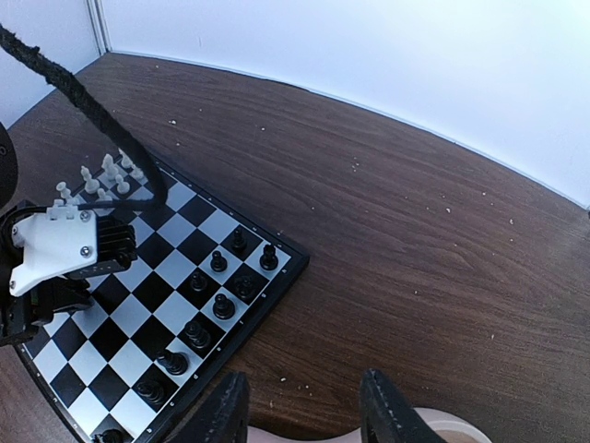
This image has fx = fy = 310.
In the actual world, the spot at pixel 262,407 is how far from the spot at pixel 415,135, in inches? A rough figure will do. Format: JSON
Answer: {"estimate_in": 17}
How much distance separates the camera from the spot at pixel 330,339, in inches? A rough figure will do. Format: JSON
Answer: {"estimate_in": 11}
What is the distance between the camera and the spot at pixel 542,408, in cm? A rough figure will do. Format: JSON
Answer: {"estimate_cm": 23}
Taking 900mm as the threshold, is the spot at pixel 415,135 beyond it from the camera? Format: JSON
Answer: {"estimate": false}
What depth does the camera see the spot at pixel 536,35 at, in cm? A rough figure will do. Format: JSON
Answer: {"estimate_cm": 31}
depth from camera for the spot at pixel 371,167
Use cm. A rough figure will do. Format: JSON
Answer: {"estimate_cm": 41}
